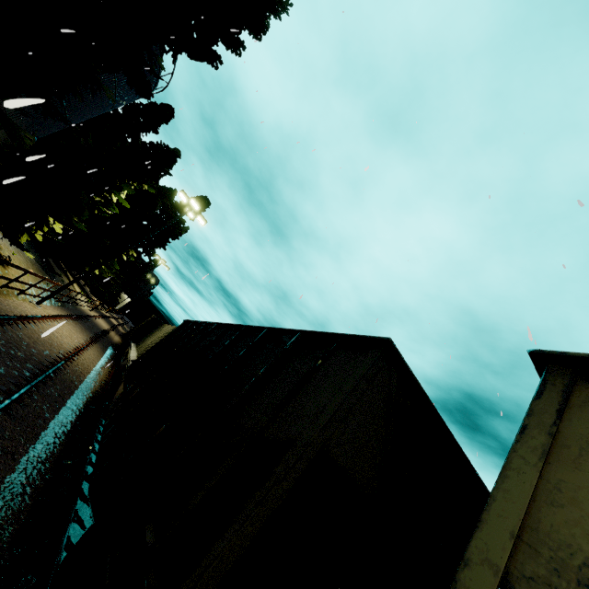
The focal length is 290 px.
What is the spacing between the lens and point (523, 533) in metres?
1.20

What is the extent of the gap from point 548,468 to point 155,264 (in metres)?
72.5

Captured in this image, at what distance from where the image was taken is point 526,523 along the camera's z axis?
122 cm

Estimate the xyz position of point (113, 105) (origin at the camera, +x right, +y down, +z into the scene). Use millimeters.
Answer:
(-11897, -12442, 19375)

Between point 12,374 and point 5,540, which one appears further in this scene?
point 12,374

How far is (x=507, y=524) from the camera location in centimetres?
124

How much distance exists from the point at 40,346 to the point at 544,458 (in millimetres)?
13646

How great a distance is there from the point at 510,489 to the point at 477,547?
0.29m

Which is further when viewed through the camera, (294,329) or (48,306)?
(48,306)

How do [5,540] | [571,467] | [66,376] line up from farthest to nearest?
[66,376], [5,540], [571,467]

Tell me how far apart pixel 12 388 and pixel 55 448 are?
1.73 m

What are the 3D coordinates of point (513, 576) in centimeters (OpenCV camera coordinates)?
(84, 107, 112)

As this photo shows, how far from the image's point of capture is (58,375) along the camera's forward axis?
9695 millimetres

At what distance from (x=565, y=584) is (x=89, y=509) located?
24.4 ft

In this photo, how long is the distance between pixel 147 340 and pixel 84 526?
1491 cm

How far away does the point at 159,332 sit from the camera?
61.3ft

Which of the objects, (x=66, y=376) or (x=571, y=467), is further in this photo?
(x=66, y=376)

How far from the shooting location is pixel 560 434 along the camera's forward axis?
1.41 metres

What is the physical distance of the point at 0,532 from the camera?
3.86m

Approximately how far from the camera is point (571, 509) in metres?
1.18

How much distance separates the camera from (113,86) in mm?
17359

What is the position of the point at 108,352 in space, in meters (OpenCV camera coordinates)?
(-13.95, 4.37, 22.05)

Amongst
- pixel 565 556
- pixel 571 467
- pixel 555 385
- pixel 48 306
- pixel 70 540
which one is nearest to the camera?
pixel 565 556
